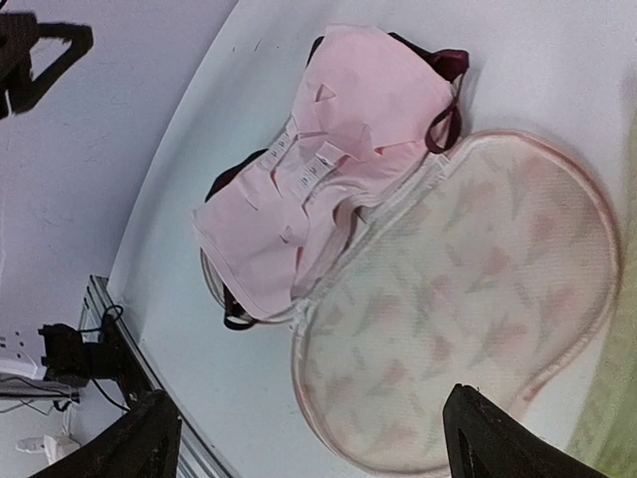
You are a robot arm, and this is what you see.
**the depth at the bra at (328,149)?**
That's 0.257 m.

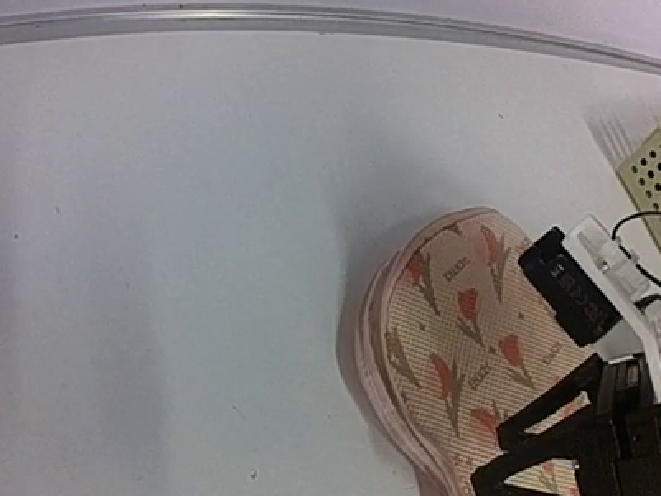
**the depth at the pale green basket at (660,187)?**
That's 0.501 m.

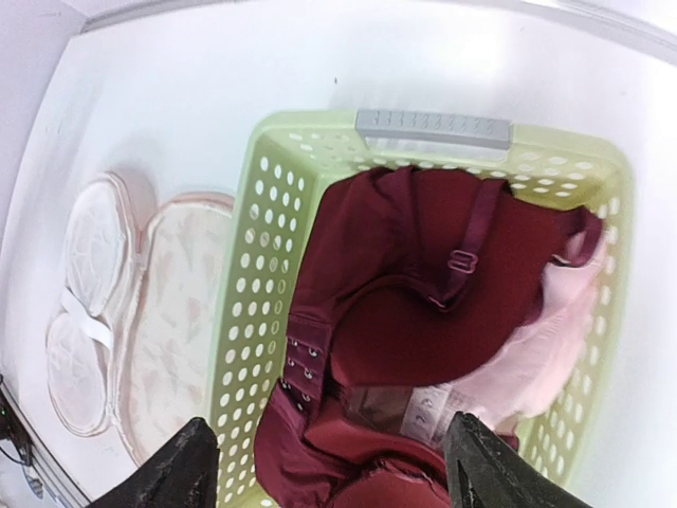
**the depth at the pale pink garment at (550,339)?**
That's 0.166 m.

